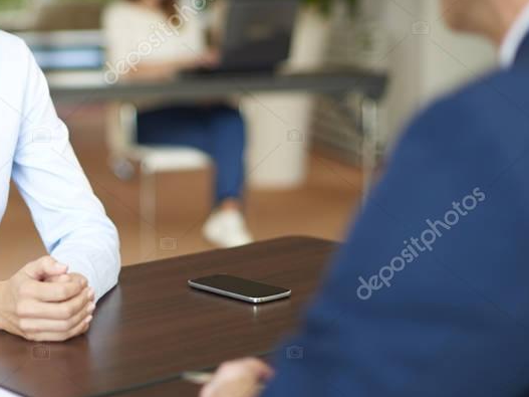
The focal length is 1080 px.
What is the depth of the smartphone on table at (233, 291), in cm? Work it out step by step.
Opposite edges: (191, 279), (281, 300)
Physical size ≈ 13.4 cm
Size in the image = √((281 - 191)² + (300 - 279)²) = 92 px
Distance = focal length × physical size / size in the image = 1080 × 13.4 / 92 = 157.3 cm
